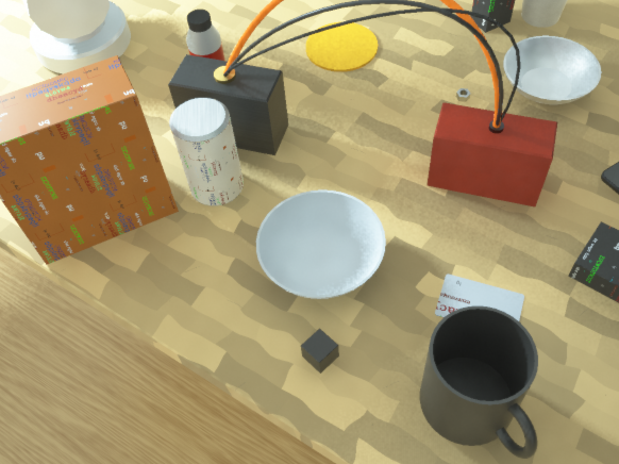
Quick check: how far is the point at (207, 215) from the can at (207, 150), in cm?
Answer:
10.4
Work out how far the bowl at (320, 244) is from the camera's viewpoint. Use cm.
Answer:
77.8
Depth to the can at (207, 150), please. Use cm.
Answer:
73.8
